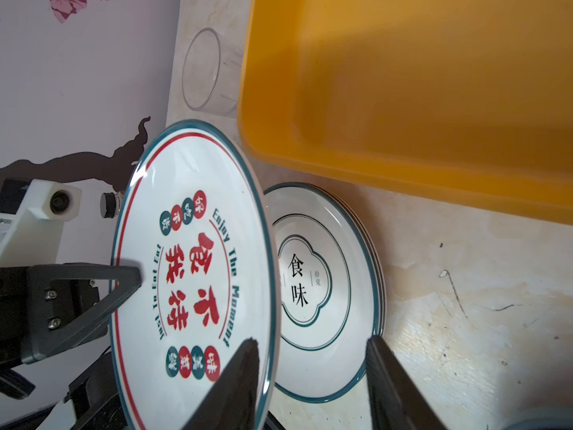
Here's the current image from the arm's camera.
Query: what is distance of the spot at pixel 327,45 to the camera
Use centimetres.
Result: approximately 26.7 cm
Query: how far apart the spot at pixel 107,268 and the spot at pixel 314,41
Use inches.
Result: approximately 11.2 in
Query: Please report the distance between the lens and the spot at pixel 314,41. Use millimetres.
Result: approximately 277 mm
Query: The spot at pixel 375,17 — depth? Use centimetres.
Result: approximately 22.8 cm
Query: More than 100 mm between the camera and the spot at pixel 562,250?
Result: yes
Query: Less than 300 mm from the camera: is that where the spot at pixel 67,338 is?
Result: yes
